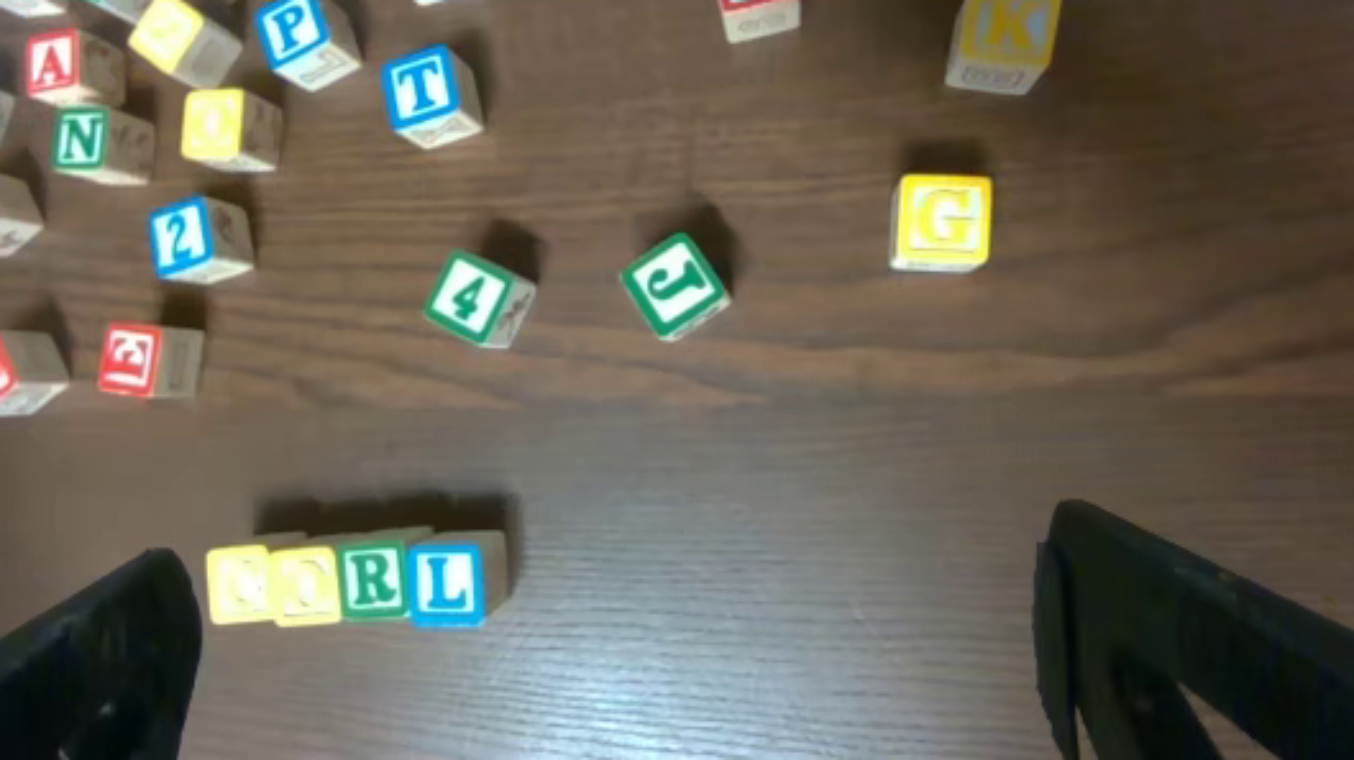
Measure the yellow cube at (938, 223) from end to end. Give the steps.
Real span ≈ 3.1 cm
Endpoints: (895, 221), (990, 226)
Apparent span = √((990 − 895)² + (226 − 221)²) = 95 px
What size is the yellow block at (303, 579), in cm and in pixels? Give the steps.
Real span ≈ 3.0 cm
Endpoints: (301, 550), (308, 626)
Apparent span = √((308 − 301)² + (626 − 550)²) = 76 px
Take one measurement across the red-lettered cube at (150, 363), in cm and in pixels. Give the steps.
Real span ≈ 3.1 cm
Endpoints: (146, 398), (155, 327)
Apparent span = √((155 − 146)² + (398 − 327)²) = 72 px
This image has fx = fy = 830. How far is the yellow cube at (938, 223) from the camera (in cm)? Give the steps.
Distance from the camera = focal length × real span / apparent span = 830 × 3.1 / 95 = 27.1 cm
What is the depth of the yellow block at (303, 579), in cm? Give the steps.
Distance from the camera = focal length × real span / apparent span = 830 × 3.0 / 76 = 32.8 cm
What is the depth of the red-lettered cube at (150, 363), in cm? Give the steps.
Distance from the camera = focal length × real span / apparent span = 830 × 3.1 / 72 = 35.7 cm
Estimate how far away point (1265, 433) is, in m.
0.286
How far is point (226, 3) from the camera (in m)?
0.405
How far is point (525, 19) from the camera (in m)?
0.367
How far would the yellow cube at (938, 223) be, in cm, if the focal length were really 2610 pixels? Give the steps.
Distance from the camera = focal length × real span / apparent span = 2610 × 3.1 / 95 = 85.2 cm
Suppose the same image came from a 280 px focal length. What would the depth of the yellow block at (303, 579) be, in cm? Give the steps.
Distance from the camera = focal length × real span / apparent span = 280 × 3.0 / 76 = 11.1 cm
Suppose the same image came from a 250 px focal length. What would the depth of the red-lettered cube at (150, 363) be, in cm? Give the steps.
Distance from the camera = focal length × real span / apparent span = 250 × 3.1 / 72 = 10.8 cm
